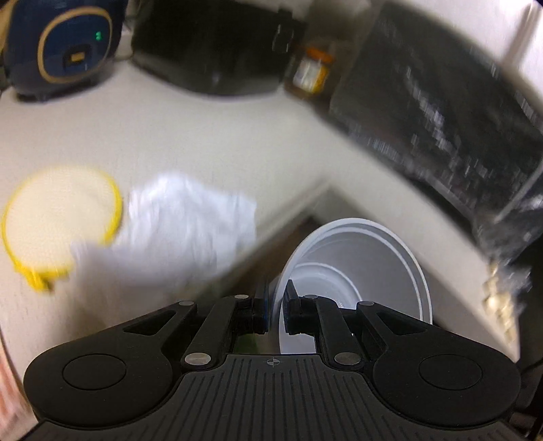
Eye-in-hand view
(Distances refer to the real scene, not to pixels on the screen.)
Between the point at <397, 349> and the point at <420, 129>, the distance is 0.375 m.
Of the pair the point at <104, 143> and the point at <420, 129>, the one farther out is the point at <420, 129>.
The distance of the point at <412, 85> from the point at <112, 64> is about 0.556 m.
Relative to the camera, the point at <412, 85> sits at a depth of 0.301 m.
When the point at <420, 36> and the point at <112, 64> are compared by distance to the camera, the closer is the point at <420, 36>.
